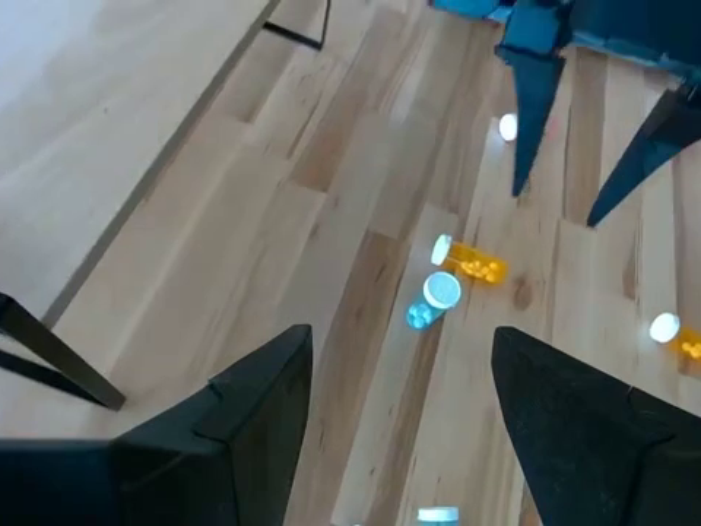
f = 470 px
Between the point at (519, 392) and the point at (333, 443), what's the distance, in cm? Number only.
27.7

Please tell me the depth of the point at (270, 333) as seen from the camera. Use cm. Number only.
37.2

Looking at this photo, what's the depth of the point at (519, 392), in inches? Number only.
3.6

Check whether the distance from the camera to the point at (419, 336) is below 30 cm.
No.

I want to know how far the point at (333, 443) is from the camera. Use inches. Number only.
13.5

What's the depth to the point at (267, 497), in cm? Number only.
7.0

